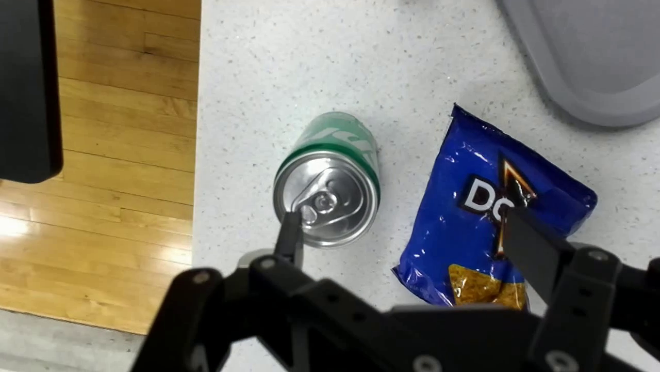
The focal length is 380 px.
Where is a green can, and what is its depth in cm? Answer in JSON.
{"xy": [330, 175], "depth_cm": 18.7}
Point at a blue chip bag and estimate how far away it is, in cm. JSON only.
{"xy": [459, 222], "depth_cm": 26.1}
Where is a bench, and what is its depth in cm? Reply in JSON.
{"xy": [248, 92], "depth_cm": 28.0}
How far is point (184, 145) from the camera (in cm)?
122.9
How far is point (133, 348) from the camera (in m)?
1.511
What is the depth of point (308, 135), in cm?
21.9
